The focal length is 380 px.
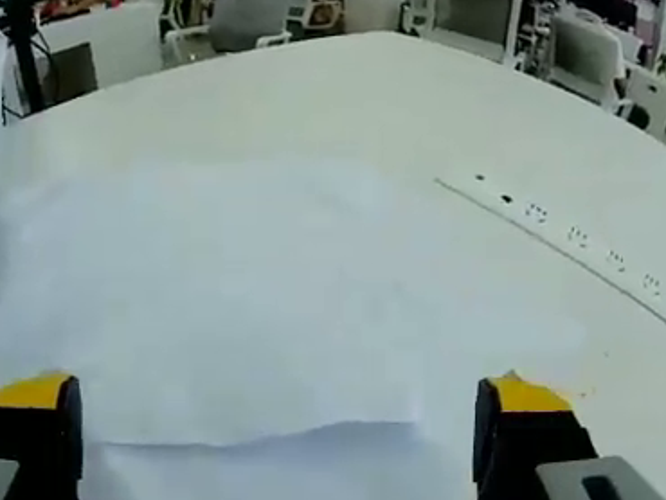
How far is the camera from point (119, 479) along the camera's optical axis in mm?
117

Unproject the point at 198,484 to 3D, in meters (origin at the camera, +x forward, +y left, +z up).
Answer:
(0.124, 0.049, -0.096)

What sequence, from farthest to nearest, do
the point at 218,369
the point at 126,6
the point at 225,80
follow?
1. the point at 126,6
2. the point at 225,80
3. the point at 218,369

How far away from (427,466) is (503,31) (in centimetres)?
191.1

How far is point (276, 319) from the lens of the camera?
192 mm

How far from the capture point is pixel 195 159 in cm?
30.3

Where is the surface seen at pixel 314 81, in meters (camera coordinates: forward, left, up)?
(0.478, 0.021, 0.227)

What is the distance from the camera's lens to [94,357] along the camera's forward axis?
0.515ft

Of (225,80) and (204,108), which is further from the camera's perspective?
(225,80)

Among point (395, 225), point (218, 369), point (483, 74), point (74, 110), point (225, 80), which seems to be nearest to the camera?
point (218, 369)

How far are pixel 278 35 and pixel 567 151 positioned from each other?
1.679 meters

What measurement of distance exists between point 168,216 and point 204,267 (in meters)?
0.059

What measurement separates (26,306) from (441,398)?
232mm

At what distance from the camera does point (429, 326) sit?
19.8 cm

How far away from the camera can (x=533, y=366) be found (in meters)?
0.181

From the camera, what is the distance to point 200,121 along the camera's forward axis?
36.2cm

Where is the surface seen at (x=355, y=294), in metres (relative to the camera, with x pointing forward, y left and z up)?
(0.210, -0.013, -0.025)

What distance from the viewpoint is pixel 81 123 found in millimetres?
352

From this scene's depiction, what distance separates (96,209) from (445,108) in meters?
0.412

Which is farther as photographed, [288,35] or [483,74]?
[288,35]

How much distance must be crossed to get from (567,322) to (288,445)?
0.589 ft

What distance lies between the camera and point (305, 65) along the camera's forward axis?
21.33 inches

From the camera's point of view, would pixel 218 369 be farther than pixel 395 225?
No
